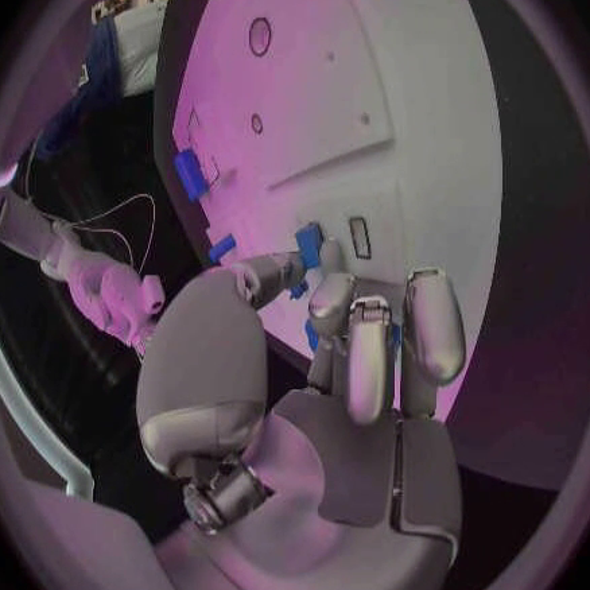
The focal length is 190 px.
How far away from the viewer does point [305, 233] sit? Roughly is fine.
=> 12 centimeters
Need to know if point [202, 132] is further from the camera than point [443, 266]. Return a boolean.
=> True
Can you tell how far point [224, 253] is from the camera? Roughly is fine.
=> 23 centimeters
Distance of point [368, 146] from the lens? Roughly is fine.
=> 7 centimeters
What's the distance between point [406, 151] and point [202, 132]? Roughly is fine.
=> 20 centimeters
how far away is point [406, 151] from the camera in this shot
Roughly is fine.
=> 7 centimeters
